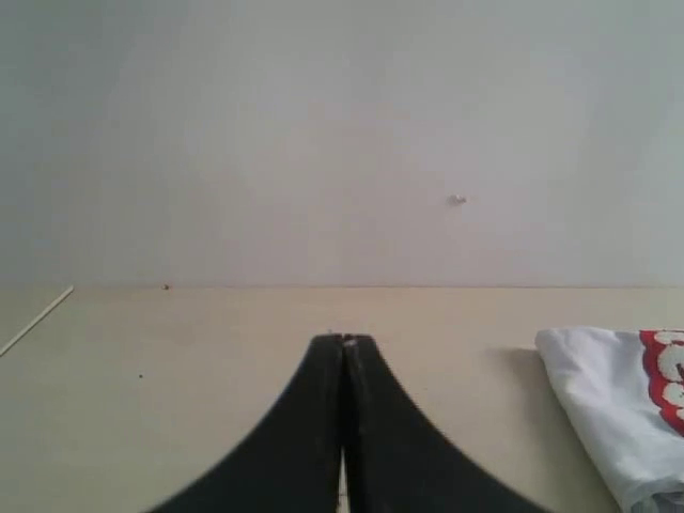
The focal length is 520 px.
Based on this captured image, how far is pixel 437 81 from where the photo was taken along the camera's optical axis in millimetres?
615

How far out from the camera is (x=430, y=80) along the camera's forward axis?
2.016 feet

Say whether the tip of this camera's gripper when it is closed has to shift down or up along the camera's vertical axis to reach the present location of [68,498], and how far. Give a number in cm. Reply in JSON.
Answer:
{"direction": "down", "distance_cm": 16.0}

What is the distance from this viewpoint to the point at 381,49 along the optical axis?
0.598 metres

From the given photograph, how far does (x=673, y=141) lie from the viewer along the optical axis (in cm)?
64.3

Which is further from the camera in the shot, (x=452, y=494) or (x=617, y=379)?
(x=617, y=379)

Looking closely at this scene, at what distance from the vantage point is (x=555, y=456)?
0.419 metres

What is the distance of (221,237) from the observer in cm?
69.3

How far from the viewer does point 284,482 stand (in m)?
0.064

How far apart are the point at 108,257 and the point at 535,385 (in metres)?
0.545

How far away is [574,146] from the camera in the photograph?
0.648 m

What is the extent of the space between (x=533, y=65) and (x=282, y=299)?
416 millimetres

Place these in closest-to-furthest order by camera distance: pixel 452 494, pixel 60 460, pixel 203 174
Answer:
pixel 452 494, pixel 60 460, pixel 203 174

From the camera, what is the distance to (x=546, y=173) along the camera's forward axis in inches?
26.08

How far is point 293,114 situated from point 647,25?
0.405m

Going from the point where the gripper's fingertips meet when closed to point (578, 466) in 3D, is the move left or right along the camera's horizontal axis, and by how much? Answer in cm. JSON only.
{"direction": "right", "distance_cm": 18.2}

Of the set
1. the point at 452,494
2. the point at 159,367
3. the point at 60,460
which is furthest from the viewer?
the point at 159,367

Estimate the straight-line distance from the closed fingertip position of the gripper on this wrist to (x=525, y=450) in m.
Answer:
0.368

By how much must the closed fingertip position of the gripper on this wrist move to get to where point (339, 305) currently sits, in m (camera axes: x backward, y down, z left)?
(-0.554, 0.061, 0.003)

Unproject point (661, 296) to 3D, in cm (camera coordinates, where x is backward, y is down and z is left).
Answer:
(-69.7, 8.3, -42.1)

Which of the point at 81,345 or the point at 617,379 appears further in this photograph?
the point at 81,345

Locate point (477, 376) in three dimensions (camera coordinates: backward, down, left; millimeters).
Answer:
(-524, 142, -136)

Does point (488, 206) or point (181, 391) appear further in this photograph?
point (488, 206)

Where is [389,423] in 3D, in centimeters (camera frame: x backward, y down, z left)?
(-8.0, 2.9, -0.7)

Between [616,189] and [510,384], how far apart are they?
315mm

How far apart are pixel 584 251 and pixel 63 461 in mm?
632

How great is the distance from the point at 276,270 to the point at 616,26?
0.497 metres
